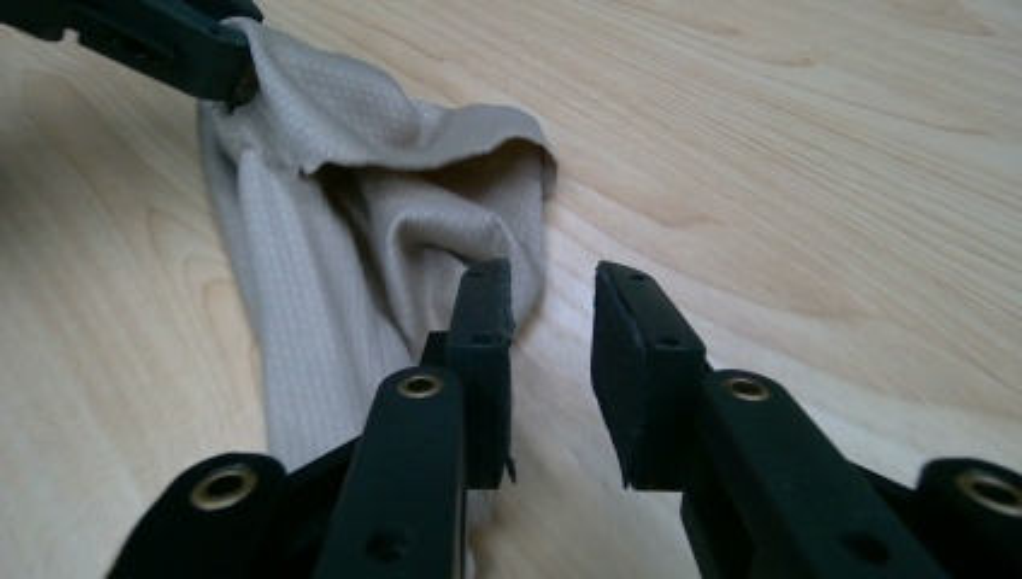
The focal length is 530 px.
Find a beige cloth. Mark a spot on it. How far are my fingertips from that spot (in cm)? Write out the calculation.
Where the fingertips would meet: pixel (551, 319), depth ≈ 11.2 cm
Beige cloth: pixel (377, 189), depth ≈ 16.2 cm
Forward = object depth - fingertip depth = 16.2 - 11.2 = 5.0 cm
Right of the fingertips ≈ -5.0 cm
Down from the fingertips ≈ -3.7 cm
Straight-line distance = √(forward² + right² + down²) = √(5.0² + (-5.0)² + (-3.7)²) = 8.0 cm
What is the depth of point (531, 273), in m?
0.16
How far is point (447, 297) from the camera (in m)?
0.16
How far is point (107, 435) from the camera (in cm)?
14.6
